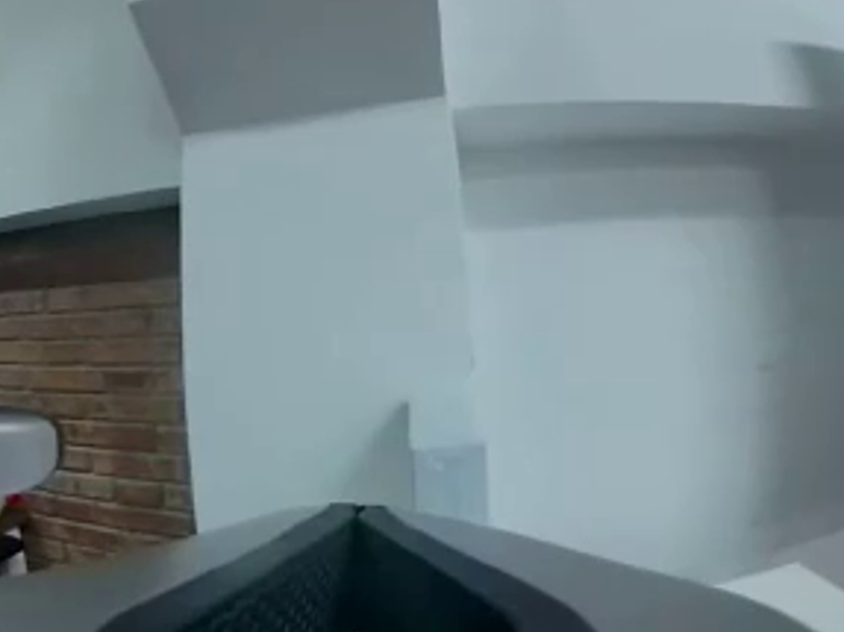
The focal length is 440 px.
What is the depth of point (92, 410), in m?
0.84
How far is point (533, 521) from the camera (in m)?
0.71
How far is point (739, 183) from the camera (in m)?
0.70
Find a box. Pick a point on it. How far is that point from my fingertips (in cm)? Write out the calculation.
Where the fingertips would meet: at (345, 493), depth ~ 10.7 cm
Box: at (442, 480), depth ~ 31.1 cm
Forward = object depth - fingertip depth = 31.1 - 10.7 = 20.4 cm
Right of the fingertips ~ 5.8 cm
Down from the fingertips ~ 9.2 cm
Straight-line distance = sqrt(forward**2 + right**2 + down**2) = sqrt(20.4**2 + 5.8**2 + 9.2**2) = 23.1 cm
